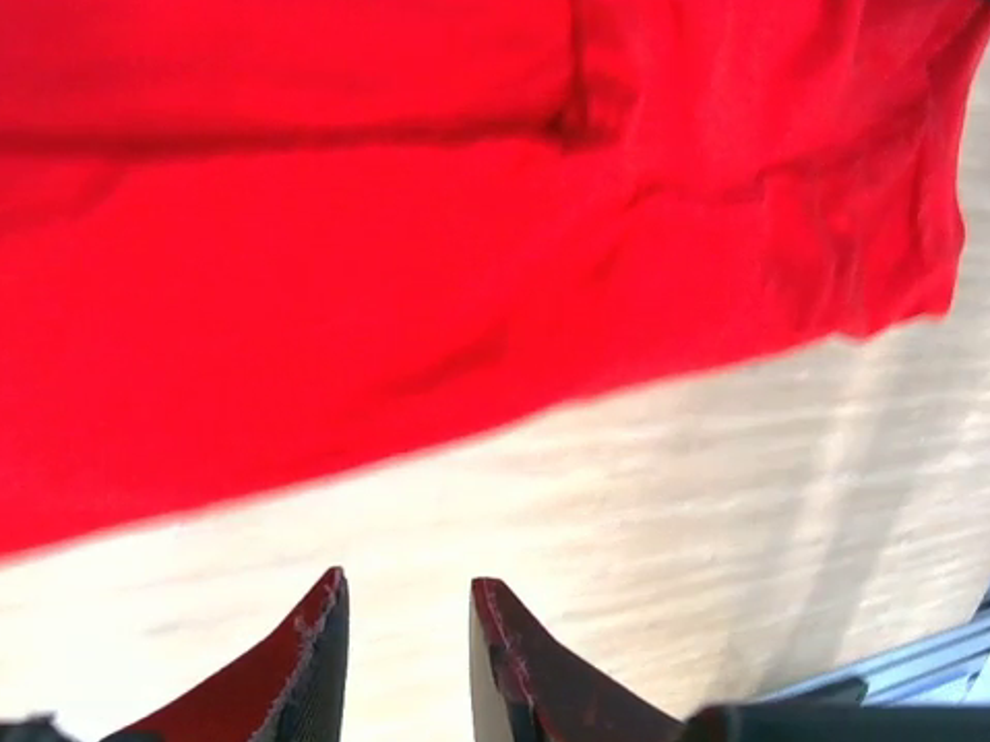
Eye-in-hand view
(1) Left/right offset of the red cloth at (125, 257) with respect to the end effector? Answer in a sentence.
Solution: The lateral move that lines the hand up with the red cloth is 84 millimetres to the left.
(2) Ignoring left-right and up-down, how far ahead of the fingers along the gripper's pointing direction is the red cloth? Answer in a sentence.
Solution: Counting only the direction the gripper points, the red cloth is ahead of the jaw tips by 120 millimetres.
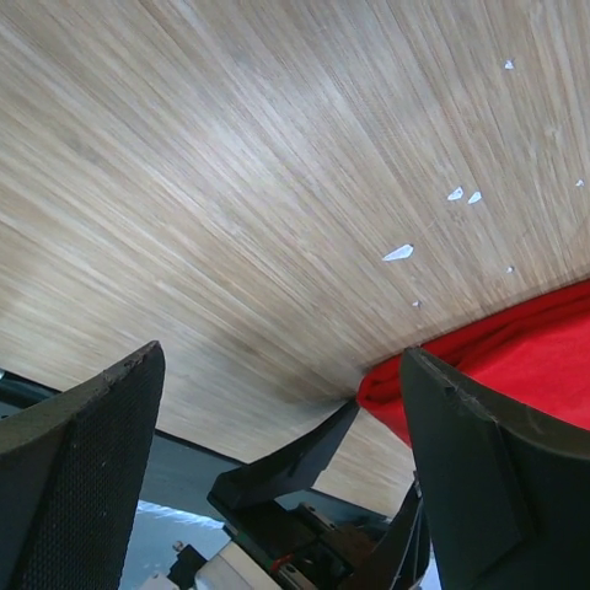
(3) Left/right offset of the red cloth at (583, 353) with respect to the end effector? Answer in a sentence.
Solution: The lateral move that lines the hand up with the red cloth is 184 millimetres to the right.
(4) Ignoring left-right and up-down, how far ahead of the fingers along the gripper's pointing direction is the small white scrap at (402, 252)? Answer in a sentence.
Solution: Counting only the direction the gripper points, the small white scrap at (402, 252) is ahead of the jaw tips by 95 millimetres.
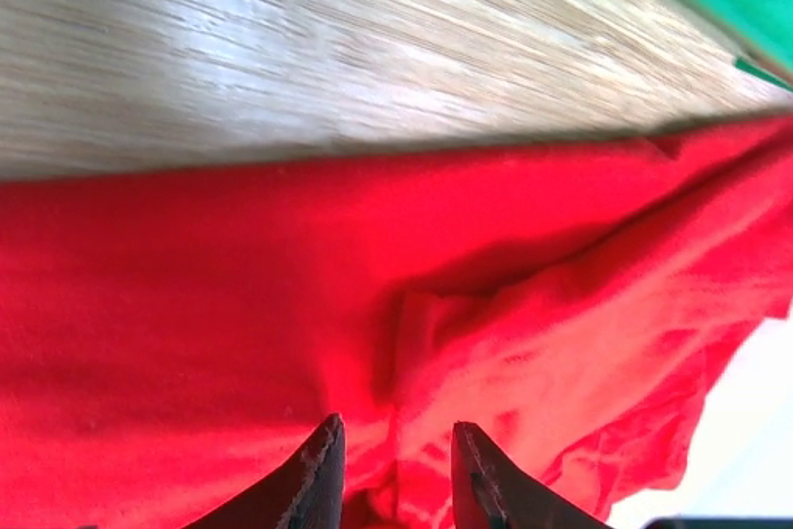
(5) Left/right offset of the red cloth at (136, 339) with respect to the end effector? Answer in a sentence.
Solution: The lateral move that lines the hand up with the red cloth is 48 millimetres to the left.
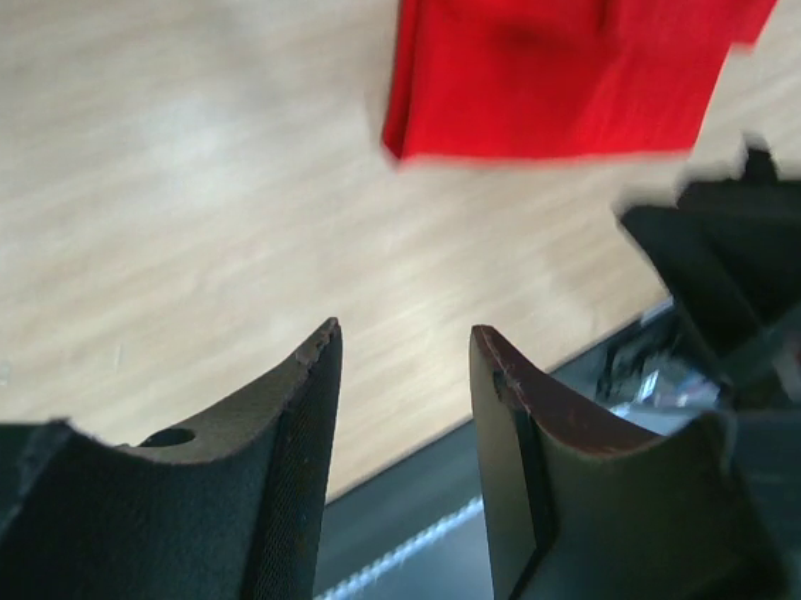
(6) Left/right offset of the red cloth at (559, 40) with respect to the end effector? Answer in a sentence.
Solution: The lateral move that lines the hand up with the red cloth is 76 millimetres to the right.
